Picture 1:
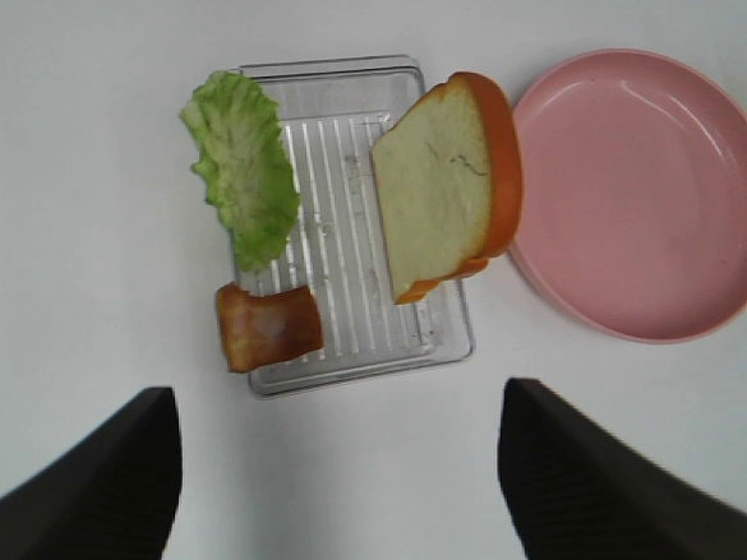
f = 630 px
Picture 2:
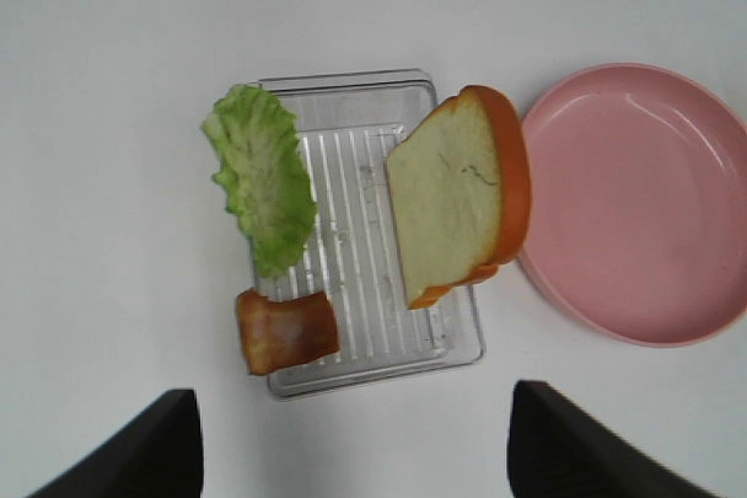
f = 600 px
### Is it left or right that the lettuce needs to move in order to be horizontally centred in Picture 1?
right

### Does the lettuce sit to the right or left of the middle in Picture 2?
left

